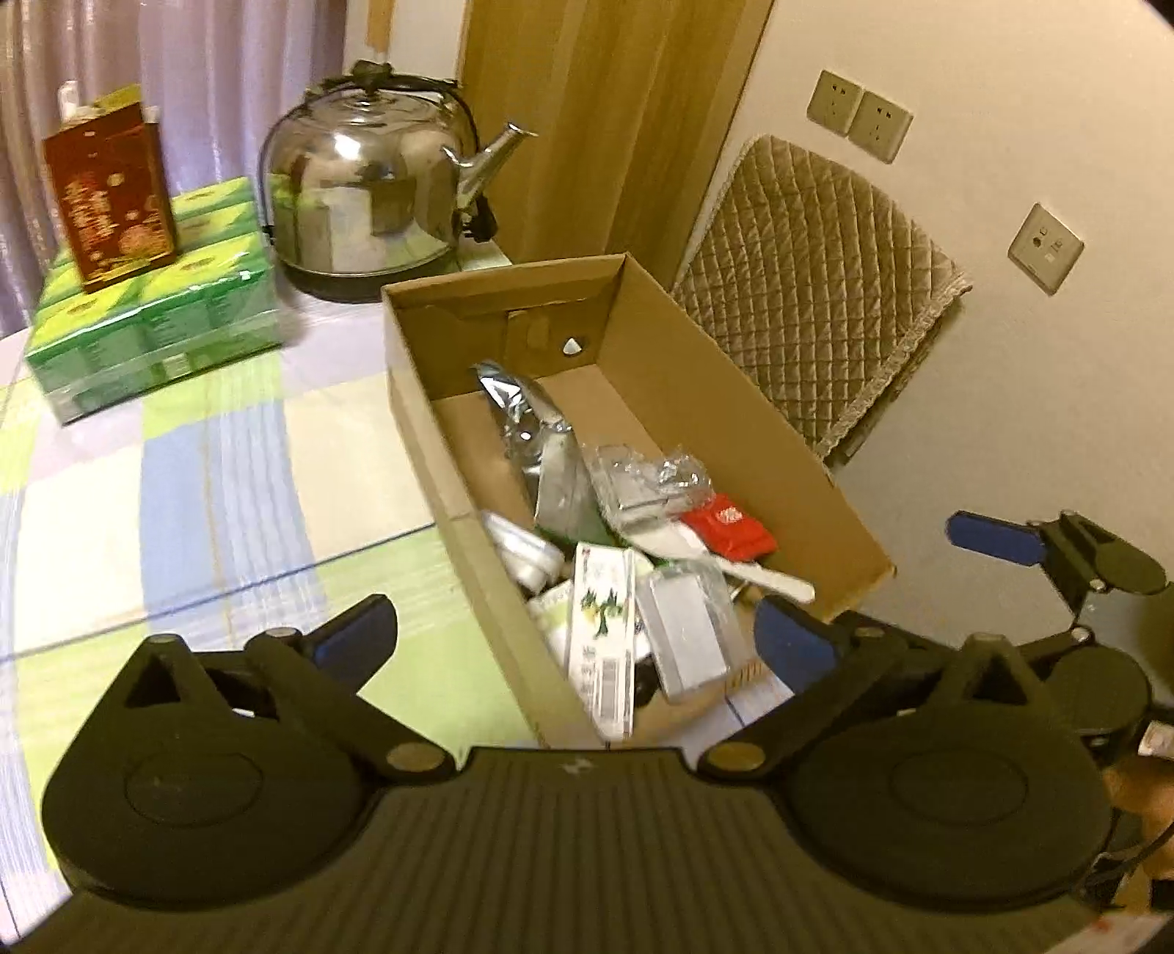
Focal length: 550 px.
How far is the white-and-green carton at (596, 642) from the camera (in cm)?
30.4
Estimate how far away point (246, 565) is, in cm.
31.5
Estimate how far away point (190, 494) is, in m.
0.33
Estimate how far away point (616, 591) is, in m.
0.31
